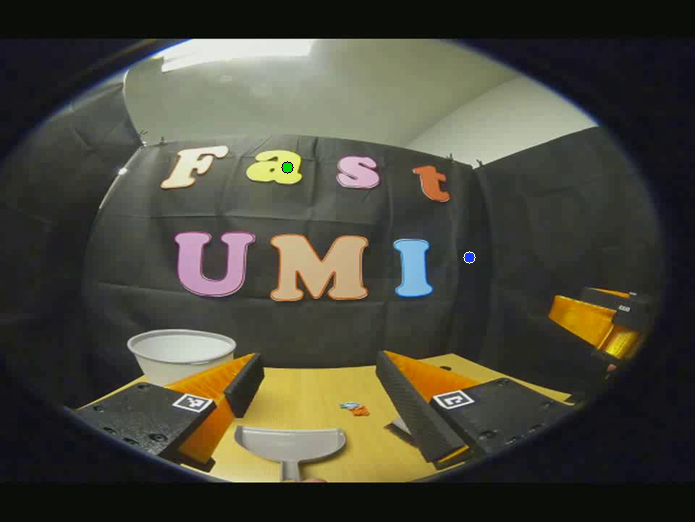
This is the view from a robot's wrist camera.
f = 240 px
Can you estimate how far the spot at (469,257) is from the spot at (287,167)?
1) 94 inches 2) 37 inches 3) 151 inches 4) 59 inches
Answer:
2)
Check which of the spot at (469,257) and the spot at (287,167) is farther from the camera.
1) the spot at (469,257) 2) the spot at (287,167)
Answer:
1)
